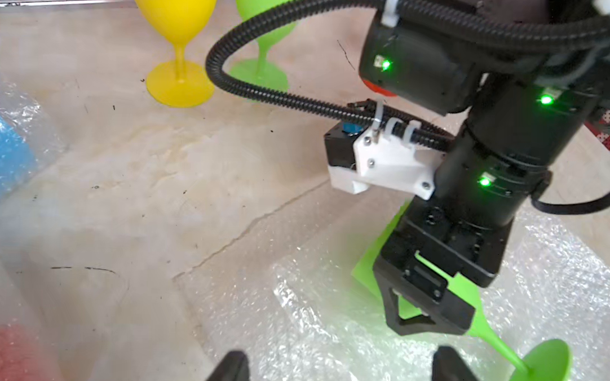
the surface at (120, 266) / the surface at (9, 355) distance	119 millimetres.
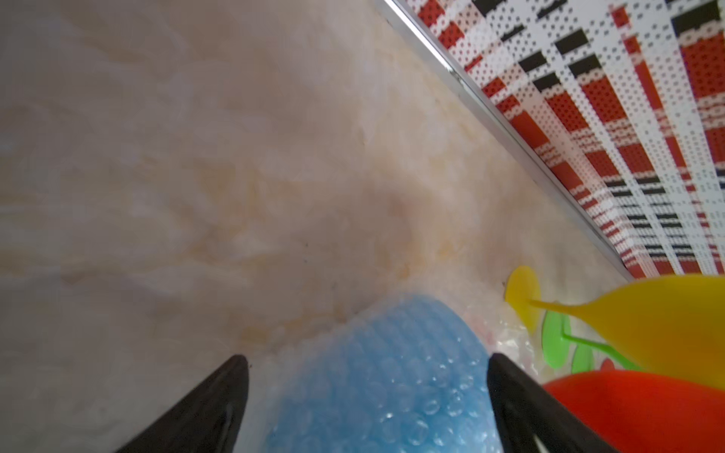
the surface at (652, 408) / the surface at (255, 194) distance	226 millimetres.
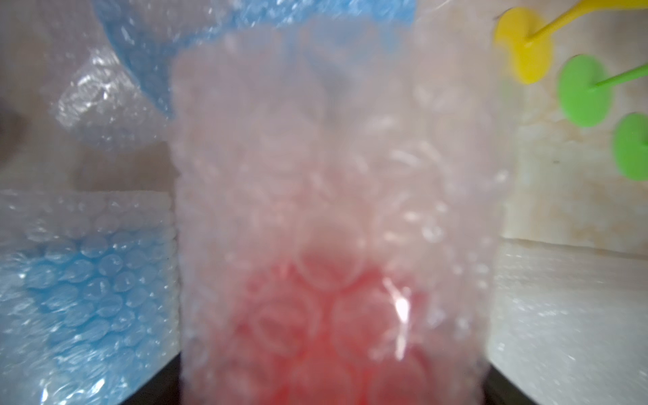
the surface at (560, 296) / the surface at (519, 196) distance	113 millimetres.
